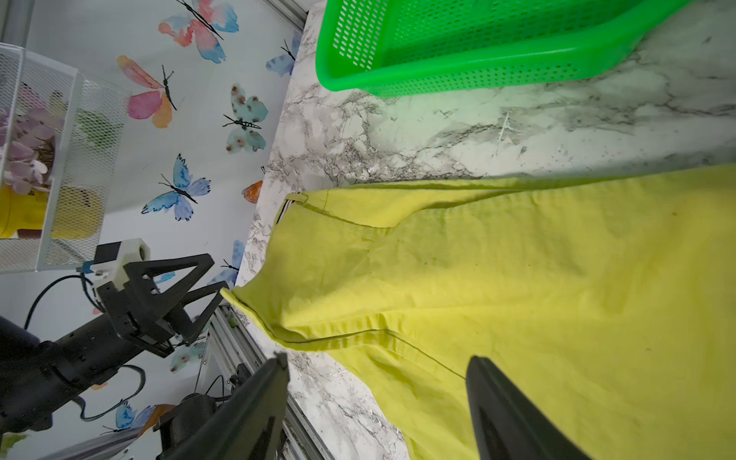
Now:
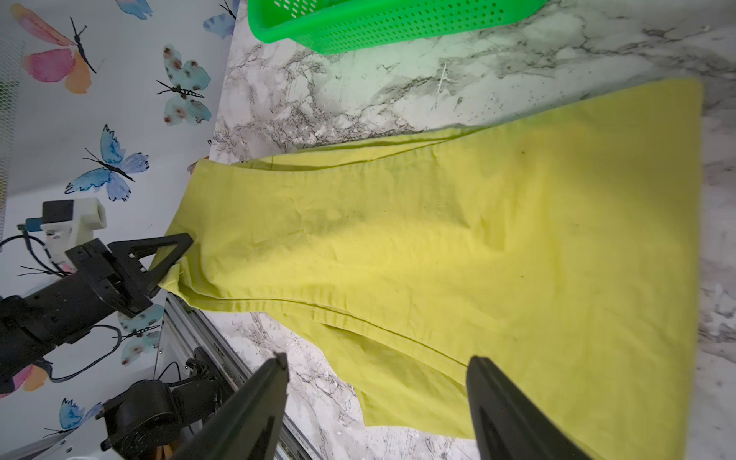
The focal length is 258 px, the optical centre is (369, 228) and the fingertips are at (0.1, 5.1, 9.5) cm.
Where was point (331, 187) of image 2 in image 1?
[404, 228]
